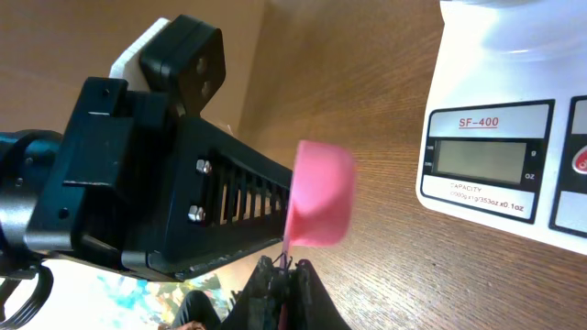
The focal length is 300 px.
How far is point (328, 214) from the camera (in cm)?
10.8
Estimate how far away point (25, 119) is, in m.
0.73
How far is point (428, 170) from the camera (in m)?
0.19
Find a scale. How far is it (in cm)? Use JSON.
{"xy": [502, 166], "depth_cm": 14.8}
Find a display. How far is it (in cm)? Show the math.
Position in the image: (478, 159)
Edge pixels: (436, 153), (523, 163)
Size in pixels = √((523 − 436)² + (163 − 153)²) = 88 px
Actual size ≈ 4.8 cm
Depth = focal length × actual size / size in pixels = 300 × 4.8 / 88 = 16.4 cm
